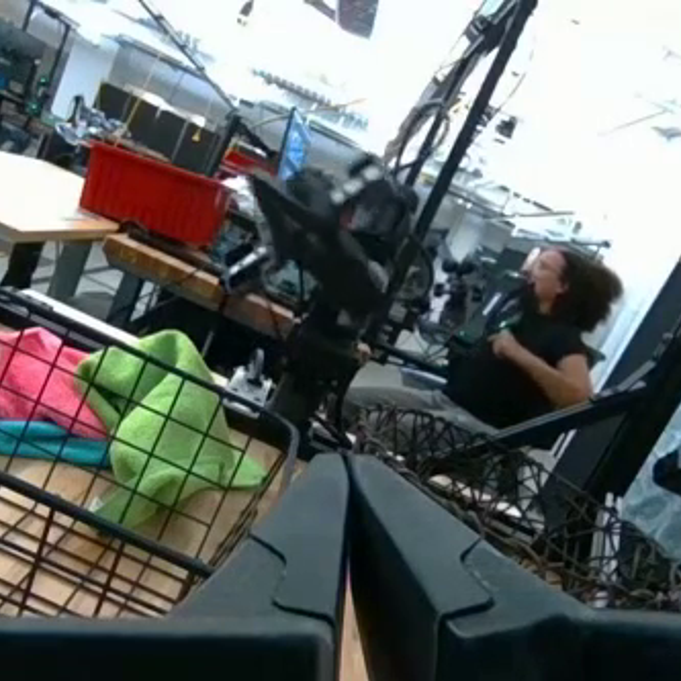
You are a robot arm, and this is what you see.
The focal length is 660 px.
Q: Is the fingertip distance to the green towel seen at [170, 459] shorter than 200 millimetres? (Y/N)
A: N
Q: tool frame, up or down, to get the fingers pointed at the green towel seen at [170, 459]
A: down
